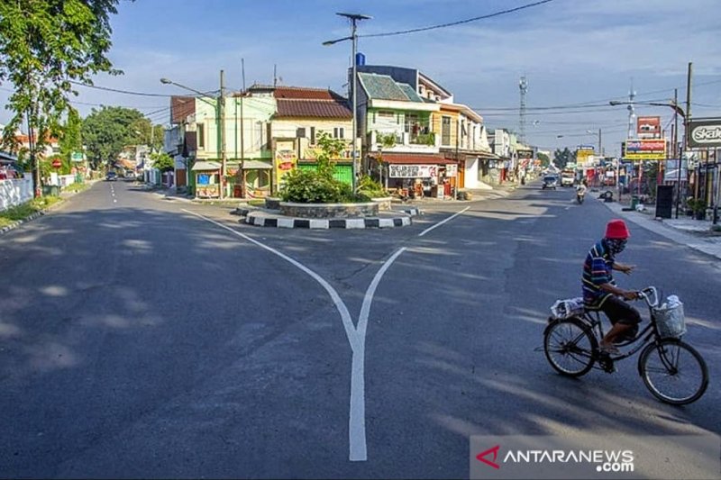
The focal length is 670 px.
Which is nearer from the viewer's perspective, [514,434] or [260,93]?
[514,434]

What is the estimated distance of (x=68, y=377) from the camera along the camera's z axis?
20.8 ft

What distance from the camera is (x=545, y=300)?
1005 cm

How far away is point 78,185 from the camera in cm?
7644

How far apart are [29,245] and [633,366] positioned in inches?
599

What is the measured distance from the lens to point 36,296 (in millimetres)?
10125

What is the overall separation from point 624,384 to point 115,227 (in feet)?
60.0

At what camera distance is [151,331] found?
8.01 m

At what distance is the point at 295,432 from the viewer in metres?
4.93

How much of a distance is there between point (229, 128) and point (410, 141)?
12742 millimetres

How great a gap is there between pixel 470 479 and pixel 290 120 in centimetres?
4287

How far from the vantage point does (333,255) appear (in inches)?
591

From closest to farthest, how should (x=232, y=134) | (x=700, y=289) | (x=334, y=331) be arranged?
(x=334, y=331)
(x=700, y=289)
(x=232, y=134)

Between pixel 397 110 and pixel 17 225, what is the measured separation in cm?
2897

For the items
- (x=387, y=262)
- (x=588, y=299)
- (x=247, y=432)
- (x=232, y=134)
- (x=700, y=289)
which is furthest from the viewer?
(x=232, y=134)

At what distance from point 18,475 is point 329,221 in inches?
716

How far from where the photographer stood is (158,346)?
7.38 metres

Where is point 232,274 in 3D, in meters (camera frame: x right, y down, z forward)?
(-2.33, 0.62, 12.08)

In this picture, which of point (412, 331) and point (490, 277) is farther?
point (490, 277)

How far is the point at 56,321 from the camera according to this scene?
8.55m

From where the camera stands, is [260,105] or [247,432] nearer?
[247,432]

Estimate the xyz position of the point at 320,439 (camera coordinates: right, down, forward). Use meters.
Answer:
(-0.29, 1.44, 4.82)

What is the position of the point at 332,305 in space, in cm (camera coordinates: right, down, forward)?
(-40, 93, 946)
